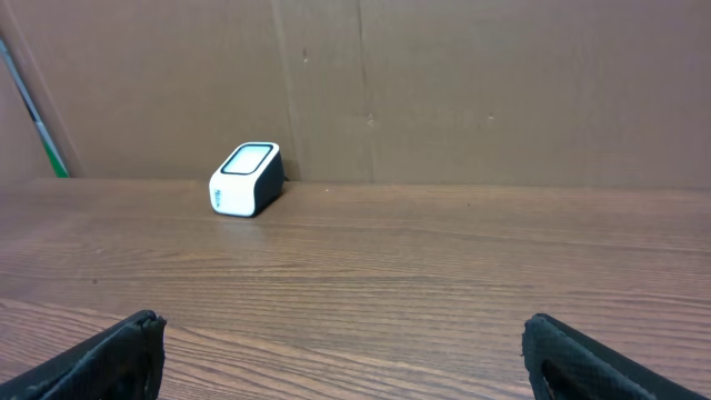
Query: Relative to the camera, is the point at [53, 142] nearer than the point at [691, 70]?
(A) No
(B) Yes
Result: A
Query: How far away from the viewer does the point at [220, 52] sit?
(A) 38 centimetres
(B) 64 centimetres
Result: B
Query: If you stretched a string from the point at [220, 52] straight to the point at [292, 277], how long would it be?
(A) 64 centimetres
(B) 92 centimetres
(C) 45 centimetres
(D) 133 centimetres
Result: C
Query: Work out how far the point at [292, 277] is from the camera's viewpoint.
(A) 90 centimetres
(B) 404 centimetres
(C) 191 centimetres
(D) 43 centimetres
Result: D
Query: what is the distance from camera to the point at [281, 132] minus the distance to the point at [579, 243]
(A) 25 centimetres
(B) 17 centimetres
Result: A
